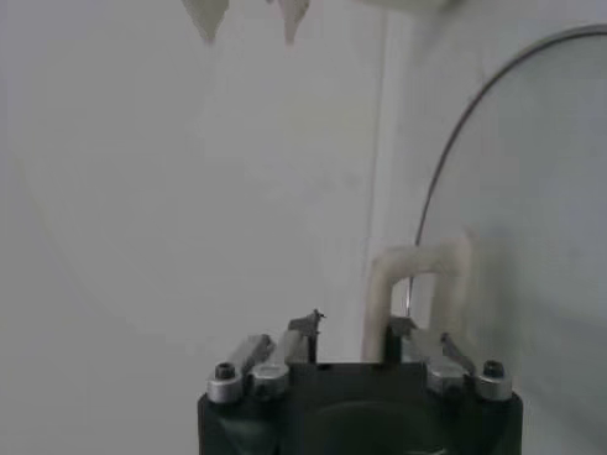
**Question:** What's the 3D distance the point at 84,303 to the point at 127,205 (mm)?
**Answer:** About 133 mm.

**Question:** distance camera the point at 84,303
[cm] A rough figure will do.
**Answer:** The point at 84,303 sits about 52 cm away.

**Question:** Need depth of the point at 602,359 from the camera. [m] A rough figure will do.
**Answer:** Somewhere near 0.14 m.

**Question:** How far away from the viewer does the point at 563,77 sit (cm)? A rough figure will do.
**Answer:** Depth: 17 cm.

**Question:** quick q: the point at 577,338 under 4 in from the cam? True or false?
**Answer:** false

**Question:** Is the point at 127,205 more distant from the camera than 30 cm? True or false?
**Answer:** true

